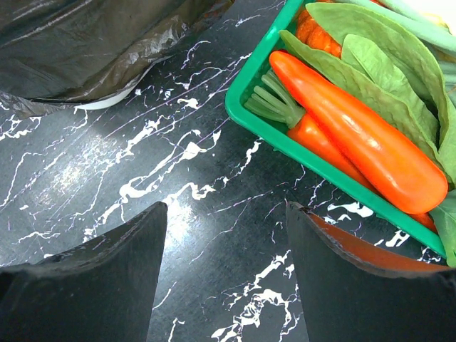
What's the range from the camera to the green plastic tray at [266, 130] (mm)? Answer in a sentence. Answer: Relative to the camera, the green plastic tray sits at a depth of 223 millimeters.
Is the green plastic tray found on the right side of the jaws from the camera's view? Answer: yes
fingers to the carrot at [388, 159] how far
(Unit: mm) Answer in a sentence. Answer: The gap between the jaw tips and the carrot at [388, 159] is about 141 millimeters.
